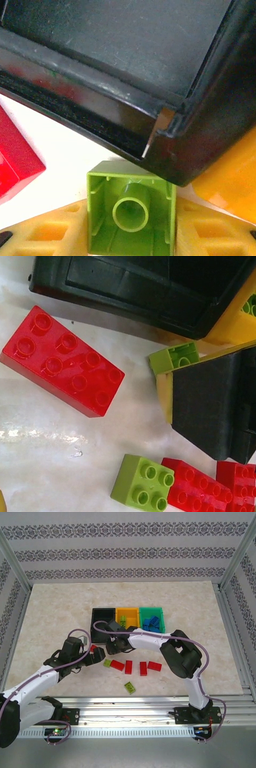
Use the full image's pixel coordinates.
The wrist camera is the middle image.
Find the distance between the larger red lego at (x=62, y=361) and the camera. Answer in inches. 5.4 inches
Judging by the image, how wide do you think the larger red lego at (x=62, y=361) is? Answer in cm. 3.5 centimetres
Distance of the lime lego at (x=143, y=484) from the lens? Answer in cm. 16.1 centimetres
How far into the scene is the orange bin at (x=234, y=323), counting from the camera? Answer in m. 0.174 metres
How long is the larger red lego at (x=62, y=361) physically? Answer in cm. 6.3 centimetres
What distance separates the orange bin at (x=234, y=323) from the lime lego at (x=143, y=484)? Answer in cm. 12.6 centimetres
